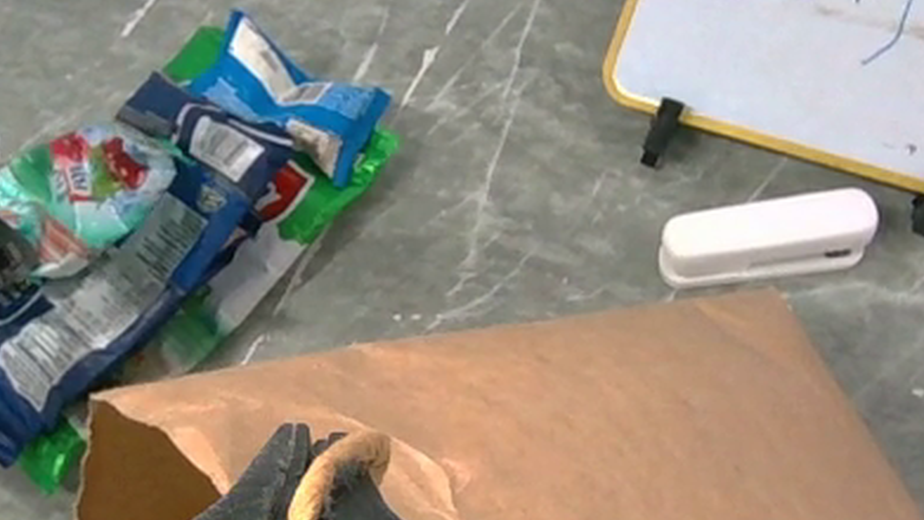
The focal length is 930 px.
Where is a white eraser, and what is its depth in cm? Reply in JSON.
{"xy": [766, 237], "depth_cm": 47.4}
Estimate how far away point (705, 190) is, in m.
0.535
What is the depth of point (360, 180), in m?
0.559
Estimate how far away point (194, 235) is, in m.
0.522
